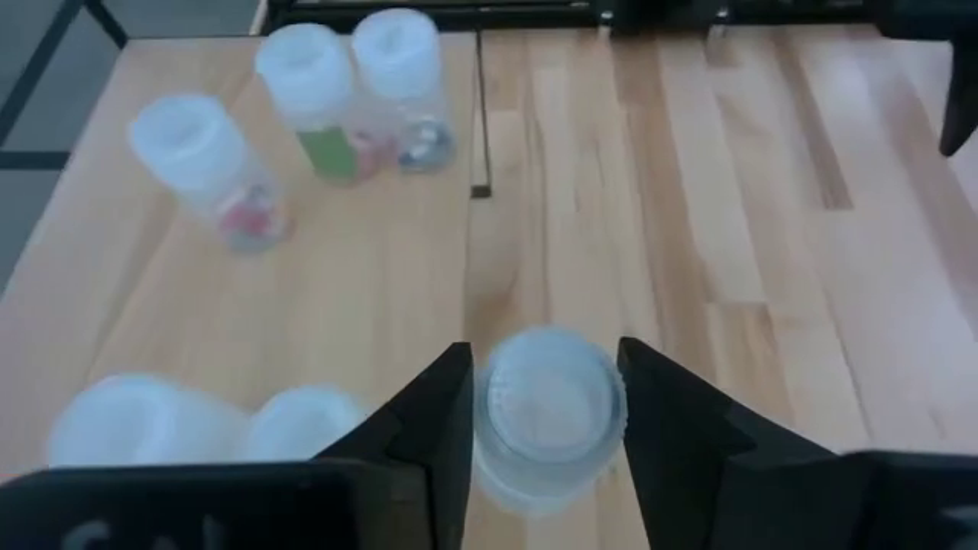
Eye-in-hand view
Input: Give your best guess for how wide the small pale translucent bottle at (303, 67) is.
Output: 3.1 cm
Input: What's the as-the-crow-flies distance from the small pale translucent bottle at (303, 67) to the white cap at (395, 37)?
Output: 3.9 cm
Input: Estimate how far from the lens the small pale translucent bottle at (303, 67) is.
Output: 18.9 cm
